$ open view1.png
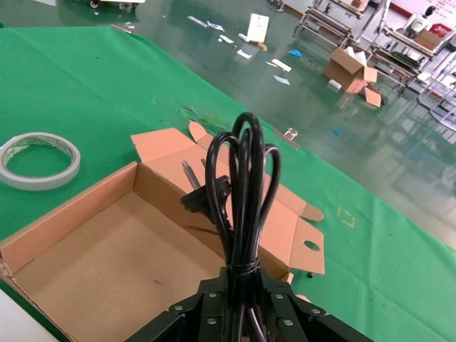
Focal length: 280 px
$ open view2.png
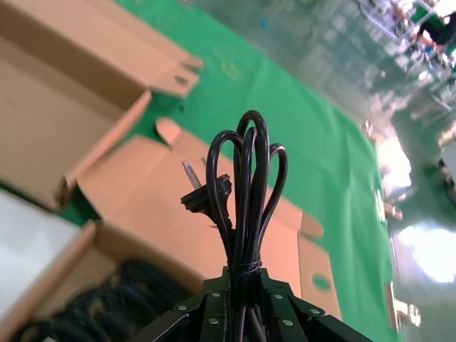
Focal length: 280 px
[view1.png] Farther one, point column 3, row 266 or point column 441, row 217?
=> Point column 441, row 217
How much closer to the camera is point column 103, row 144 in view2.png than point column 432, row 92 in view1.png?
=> 471.9 centimetres
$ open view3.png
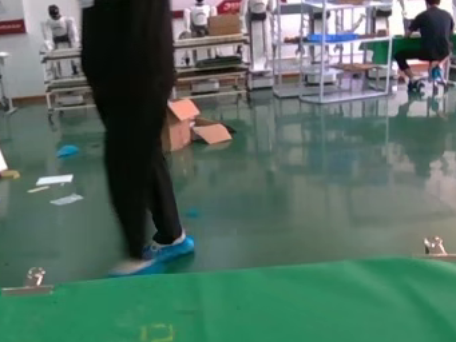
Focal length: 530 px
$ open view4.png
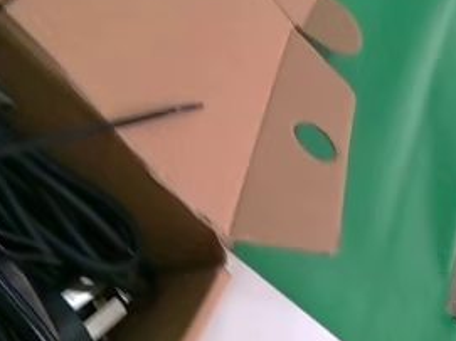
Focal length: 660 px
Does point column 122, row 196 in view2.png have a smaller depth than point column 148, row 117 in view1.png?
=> Yes
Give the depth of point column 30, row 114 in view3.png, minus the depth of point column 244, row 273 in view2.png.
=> 601.8 centimetres
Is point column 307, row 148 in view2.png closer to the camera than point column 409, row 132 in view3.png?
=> Yes
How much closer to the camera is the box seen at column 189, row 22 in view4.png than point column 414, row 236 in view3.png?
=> 236.7 centimetres
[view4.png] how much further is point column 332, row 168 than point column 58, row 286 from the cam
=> Roughly 8.4 centimetres
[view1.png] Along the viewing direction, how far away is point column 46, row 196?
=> Roughly 33.5 centimetres
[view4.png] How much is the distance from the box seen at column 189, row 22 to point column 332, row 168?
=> Roughly 9.5 centimetres
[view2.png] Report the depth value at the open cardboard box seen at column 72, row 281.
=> Roughly 25.4 centimetres
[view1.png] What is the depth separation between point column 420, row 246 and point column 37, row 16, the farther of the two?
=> Roughly 147.3 centimetres
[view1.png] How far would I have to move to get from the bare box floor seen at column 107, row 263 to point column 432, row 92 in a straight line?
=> Roughly 624.9 centimetres
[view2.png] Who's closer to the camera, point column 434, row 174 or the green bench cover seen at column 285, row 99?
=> The green bench cover seen at column 285, row 99
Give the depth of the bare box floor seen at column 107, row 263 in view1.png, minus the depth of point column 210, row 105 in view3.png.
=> -582.0 centimetres
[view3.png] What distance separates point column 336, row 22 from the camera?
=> Roughly 592.5 centimetres
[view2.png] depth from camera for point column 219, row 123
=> Roughly 48.5 centimetres
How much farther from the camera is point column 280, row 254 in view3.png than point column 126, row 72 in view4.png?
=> 223.0 centimetres
